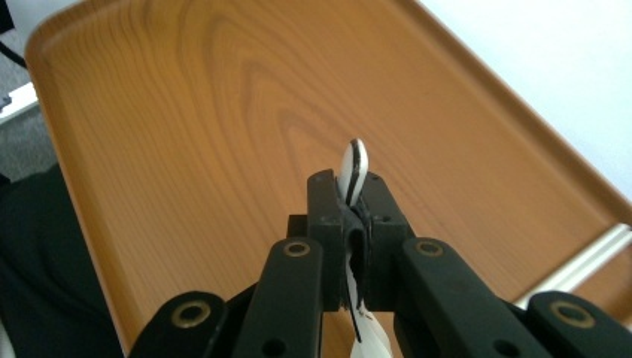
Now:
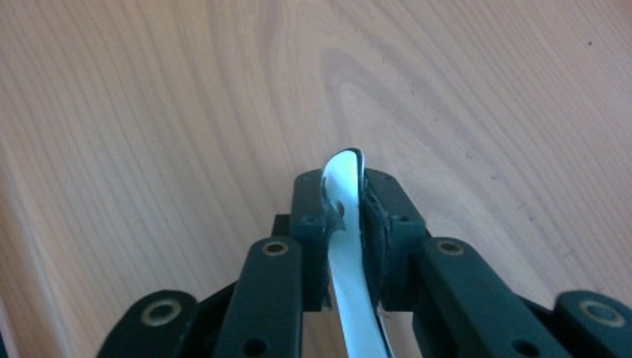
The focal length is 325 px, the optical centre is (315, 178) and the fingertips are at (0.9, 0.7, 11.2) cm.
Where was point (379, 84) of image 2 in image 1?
[310, 125]
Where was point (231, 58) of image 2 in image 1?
[226, 119]
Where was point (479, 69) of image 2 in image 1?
[367, 113]
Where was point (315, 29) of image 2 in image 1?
[273, 98]
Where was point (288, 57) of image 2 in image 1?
[258, 115]
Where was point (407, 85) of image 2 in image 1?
[326, 124]
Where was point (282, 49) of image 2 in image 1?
[255, 111]
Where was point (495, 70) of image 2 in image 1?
[376, 113]
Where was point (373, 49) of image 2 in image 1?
[306, 107]
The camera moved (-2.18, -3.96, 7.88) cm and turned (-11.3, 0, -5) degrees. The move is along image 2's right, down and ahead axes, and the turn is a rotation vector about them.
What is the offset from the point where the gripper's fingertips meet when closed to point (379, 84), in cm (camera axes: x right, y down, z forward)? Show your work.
Same point in image 1: (310, 125)
Lens distortion: small
Corrected for the turn = (310, 125) rotated by (11.3, 0, 5) degrees = (318, 56)
Shift in x = 318 - 379 = -61 px
Pixels from centre = 318 - 315 = 3 px
Depth = (focal length * move right - pixels from centre * move ahead) / shift = (325 * (-2.18) - 3 * 7.88) / (-61) = (-708.5 - 23.64) / (-61) = -732.14 / (-61) = 12.0 cm
Right of the camera = (x - centre x) * depth / focal length = (379 - 315) * 12.0 / 325 = 2.4 cm
Down from the camera = (y - centre y) * depth / focal length = (84 - 178) * 12.0 / 325 = -3.5 cm
Offset = (right, down, depth) - fingertips = (2.4, -3.5, 12.0) - (0.9, 0.7, 11.2) = (1.5, -4.2, 0.8) cm
If I closed now, would that point be between the fingertips? no
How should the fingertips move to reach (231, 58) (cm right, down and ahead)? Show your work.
Same point in image 1: (226, 119)
Lens distortion: small
Corrected for the turn = (226, 119) rotated by (11.3, 0, 5) degrees = (229, 41)
Shift in y = 41 - 58 = -17 px
Pixels from centre = 41 - 178 = -137 px
Depth = (focal length * move down - pixels from centre * move ahead) / shift = (325 * (-3.96) - (-137) * 7.88) / (-17) = (-1287 - (-1079.56)) / (-17) = -207.44 / (-17) = 12.2 cm
Right of the camera = (x - centre x) * depth / focal length = (231 - 315) * 12.2 / 325 = -3.2 cm
Down from the camera = (y - centre y) * depth / focal length = (58 - 178) * 12.2 / 325 = -4.5 cm
Offset = (right, down, depth) - fingertips = (-3.2, -4.5, 12.2) - (0.9, 0.7, 11.2) = (-4.1, -5.2, 1.0) cm
If I closed now, would that point be between the fingertips? no
